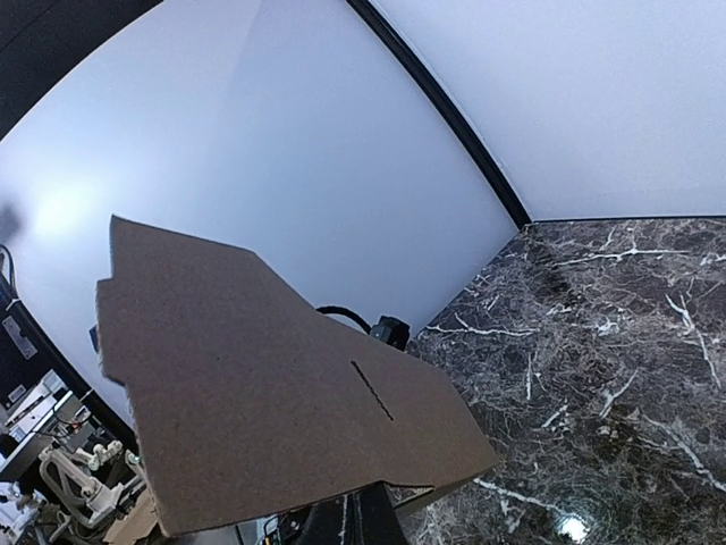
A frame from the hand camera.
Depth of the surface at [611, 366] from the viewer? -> 382 millimeters
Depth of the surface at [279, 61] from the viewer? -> 732 millimeters
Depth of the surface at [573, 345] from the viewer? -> 458 millimeters
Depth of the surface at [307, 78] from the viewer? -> 751 millimeters
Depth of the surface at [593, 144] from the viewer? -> 567 millimeters
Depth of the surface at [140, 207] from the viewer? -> 679 millimeters
